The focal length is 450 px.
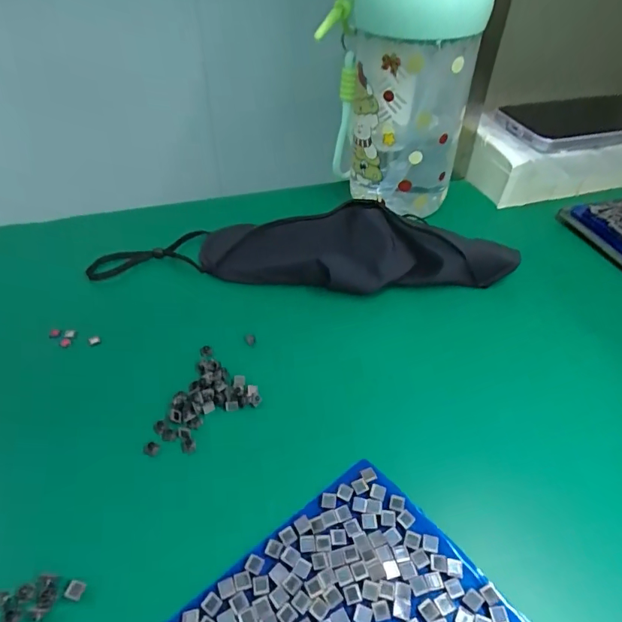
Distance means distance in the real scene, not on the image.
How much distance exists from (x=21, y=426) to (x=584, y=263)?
468mm

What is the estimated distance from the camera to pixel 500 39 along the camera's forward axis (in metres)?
0.326

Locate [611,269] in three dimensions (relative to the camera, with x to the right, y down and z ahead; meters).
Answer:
(0.231, -0.032, 0.341)

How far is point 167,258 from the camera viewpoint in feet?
1.049

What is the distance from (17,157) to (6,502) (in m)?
0.268

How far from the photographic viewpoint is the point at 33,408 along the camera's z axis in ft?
1.186

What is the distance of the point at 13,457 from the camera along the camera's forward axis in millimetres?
362

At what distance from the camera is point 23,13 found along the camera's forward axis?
188mm

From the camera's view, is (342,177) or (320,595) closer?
(320,595)

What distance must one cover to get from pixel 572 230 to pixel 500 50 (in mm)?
149

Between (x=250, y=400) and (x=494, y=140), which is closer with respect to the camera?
(x=250, y=400)

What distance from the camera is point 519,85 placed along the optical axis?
1.254ft

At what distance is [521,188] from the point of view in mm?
374

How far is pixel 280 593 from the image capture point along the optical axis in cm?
17.0

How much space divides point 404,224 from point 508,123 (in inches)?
6.67

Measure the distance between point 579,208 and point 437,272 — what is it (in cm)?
16.4

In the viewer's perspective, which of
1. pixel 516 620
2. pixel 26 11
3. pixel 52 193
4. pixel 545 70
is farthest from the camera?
pixel 545 70

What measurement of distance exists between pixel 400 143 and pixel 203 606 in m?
0.316

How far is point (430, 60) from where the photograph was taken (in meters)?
0.283

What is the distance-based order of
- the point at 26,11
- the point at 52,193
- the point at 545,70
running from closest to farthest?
the point at 26,11 < the point at 52,193 < the point at 545,70

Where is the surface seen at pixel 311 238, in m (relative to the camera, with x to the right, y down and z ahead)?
(0.000, -0.050, 0.305)

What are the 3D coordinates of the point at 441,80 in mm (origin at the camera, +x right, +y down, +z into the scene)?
(87, -153, 297)

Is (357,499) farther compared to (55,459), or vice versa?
(55,459)
